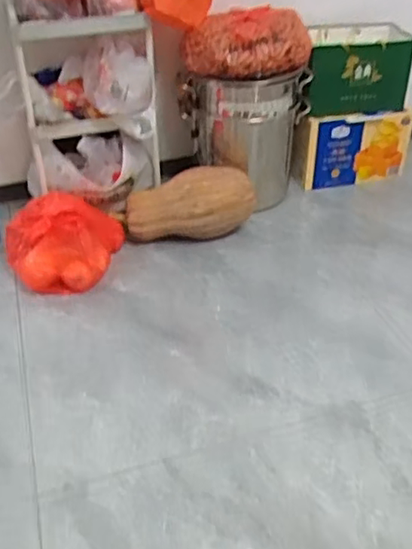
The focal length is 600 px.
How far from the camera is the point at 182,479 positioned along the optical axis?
1020 millimetres

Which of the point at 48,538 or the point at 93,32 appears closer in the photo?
the point at 48,538

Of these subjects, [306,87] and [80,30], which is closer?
[80,30]

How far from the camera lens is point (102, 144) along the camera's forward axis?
4.464 feet

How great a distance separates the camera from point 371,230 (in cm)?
162.4

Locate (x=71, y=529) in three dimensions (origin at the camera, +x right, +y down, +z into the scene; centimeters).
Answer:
(-20.9, 39.3, 95.8)

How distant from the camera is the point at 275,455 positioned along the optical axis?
3.449ft

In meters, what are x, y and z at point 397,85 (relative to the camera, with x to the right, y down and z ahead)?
(0.520, -0.514, 1.596)

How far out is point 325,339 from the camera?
1.27 m

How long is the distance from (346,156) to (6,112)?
35.82 inches

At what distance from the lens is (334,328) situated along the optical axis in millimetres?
1302

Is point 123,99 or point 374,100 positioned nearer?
point 123,99

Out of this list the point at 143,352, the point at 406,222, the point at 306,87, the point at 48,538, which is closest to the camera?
the point at 48,538

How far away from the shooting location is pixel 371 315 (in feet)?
4.38

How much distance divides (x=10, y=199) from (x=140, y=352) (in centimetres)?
69.7

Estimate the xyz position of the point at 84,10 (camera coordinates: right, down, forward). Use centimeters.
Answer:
(-26.0, -56.5, 126.0)

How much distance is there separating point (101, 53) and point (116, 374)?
0.71 metres

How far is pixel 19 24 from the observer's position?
1219mm

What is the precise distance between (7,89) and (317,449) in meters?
0.97

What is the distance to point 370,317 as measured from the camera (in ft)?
4.36

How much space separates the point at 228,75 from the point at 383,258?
1.910ft

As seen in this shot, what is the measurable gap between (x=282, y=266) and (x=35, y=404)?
25.37 inches

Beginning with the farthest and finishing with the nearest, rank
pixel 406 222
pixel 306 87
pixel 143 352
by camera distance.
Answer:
pixel 406 222 > pixel 306 87 > pixel 143 352
